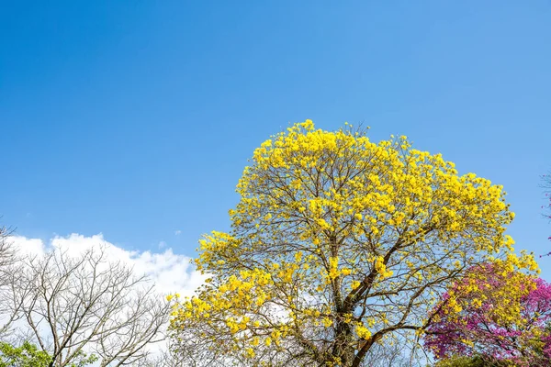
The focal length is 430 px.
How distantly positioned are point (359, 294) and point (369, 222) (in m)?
1.75

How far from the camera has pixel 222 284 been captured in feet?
29.7

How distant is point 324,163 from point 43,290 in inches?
429

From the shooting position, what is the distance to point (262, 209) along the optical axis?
35.7 feet

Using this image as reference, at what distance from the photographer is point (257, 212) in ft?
35.6

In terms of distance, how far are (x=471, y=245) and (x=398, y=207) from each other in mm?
1903

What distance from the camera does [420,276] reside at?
31.3 ft

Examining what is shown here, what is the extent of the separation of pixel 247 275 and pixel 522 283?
6.47 m

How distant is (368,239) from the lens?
9508 mm

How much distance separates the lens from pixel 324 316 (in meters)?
8.70

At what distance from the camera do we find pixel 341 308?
31.0ft

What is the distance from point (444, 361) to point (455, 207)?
9.91 m

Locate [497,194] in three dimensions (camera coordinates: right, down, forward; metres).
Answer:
(5.12, 0.24, 9.87)

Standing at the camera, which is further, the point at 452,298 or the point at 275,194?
the point at 275,194

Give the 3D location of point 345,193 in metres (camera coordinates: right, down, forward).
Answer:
(1.71, 0.23, 10.39)

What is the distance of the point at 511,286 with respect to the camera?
9.69 m

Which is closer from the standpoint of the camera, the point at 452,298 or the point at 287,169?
the point at 452,298

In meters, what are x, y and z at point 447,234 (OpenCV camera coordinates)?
(3.95, 1.17, 9.80)

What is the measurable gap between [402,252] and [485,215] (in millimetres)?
2071

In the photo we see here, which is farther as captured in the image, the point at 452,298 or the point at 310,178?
the point at 310,178

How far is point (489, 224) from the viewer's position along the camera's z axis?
32.2ft
